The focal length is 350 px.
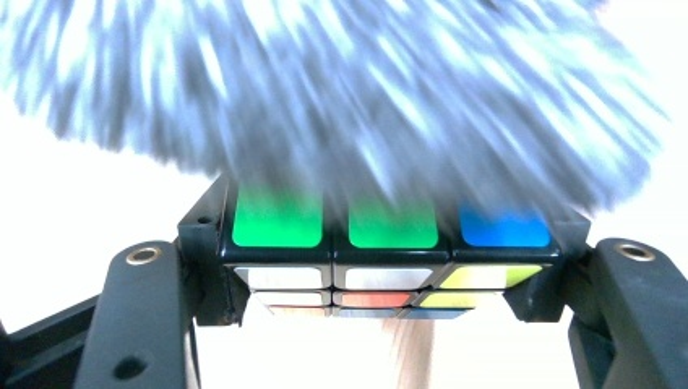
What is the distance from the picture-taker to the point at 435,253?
69mm

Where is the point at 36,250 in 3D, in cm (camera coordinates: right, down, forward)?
(-13.8, 2.6, 15.8)

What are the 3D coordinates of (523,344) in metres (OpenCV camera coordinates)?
(0.064, 0.054, 0.124)

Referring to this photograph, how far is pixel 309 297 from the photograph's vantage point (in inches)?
3.36

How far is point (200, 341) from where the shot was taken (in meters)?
0.135

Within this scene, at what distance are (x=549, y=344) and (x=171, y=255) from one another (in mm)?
127

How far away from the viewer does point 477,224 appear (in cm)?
7.1

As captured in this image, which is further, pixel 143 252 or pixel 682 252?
pixel 682 252

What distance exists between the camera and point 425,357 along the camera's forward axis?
12.5 centimetres

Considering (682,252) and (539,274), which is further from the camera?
(682,252)

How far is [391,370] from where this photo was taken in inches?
4.91

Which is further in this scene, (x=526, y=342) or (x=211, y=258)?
(x=526, y=342)

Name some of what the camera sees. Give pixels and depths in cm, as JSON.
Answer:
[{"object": "puzzle cube", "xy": [388, 256], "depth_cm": 6.9}]

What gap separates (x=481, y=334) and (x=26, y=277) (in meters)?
0.191

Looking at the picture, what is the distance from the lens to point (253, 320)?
13.6 centimetres

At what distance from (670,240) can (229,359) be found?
17.4 cm

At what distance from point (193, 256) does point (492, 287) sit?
0.066 m

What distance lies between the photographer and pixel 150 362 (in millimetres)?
48
